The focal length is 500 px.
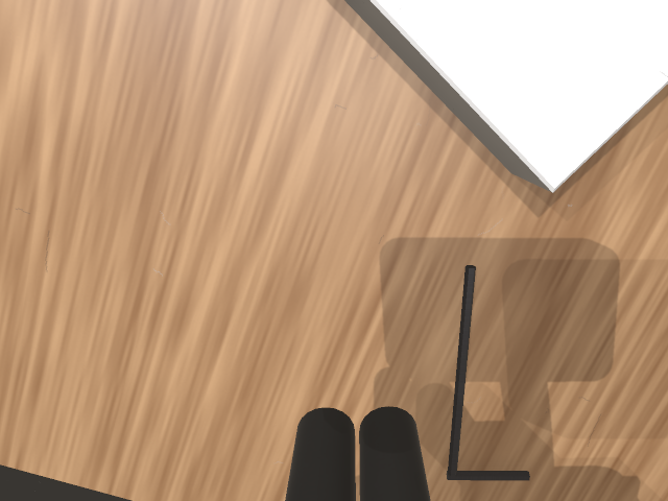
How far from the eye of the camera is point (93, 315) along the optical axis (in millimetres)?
164

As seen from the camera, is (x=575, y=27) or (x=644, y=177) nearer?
(x=575, y=27)

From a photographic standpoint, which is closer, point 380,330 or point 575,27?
point 575,27

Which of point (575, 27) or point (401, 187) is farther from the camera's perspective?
point (401, 187)

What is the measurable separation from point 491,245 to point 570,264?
0.026 m

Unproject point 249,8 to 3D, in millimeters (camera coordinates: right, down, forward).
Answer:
(-22, -65, 136)

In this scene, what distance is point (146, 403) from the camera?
0.172 m

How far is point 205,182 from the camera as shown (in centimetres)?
15.0

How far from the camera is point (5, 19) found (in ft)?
0.457

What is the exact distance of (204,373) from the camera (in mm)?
168

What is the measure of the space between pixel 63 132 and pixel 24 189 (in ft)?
0.070

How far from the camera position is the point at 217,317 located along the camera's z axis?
0.532 feet

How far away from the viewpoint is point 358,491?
7.09 inches

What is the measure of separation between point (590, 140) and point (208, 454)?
6.10 inches

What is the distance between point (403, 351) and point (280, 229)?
2.22 inches

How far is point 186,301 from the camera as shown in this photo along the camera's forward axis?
0.528ft

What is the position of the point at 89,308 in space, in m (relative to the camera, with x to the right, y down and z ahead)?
(-0.076, 0.018, 0.163)

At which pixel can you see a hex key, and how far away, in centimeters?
(460, 396), 16.4 centimeters
